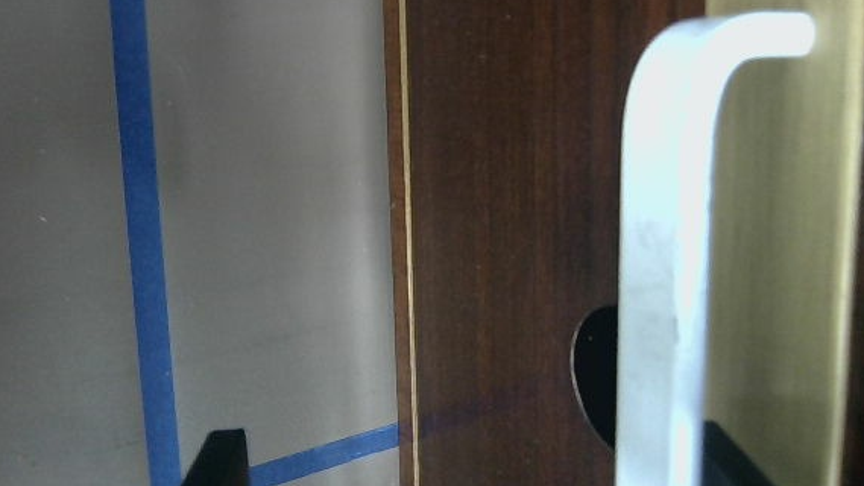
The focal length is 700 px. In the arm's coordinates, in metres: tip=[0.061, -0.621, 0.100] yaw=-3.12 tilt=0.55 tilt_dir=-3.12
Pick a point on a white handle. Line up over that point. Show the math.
White handle: pixel (665, 278)
Where the gripper would land: (285, 325)
Gap right in the picture ~ 0.005 m
Gap up in the picture ~ 0.048 m
Picture right, in the arm's axes = (cos(yaw), sin(yaw)) = (cos(-3.12), sin(-3.12)) = (-1.000, -0.022)
Picture up, in the arm's axes = (-sin(yaw), cos(yaw)) = (0.022, -1.000)
Move = gap right * picture right + gap up * picture up = 0.005 * (-1.000, -0.022) + 0.048 * (0.022, -1.000) = (-0.004, -0.048) m
New position = tip + move = (0.061, -0.621) + (-0.004, -0.048) = (0.057, -0.669) m
Distance to move = sqrt((-0.004)**2 + (-0.048)**2) = 0.048 m
Lined up to begin with (within 0.02 m)? 0.048 >= 0.02, so no
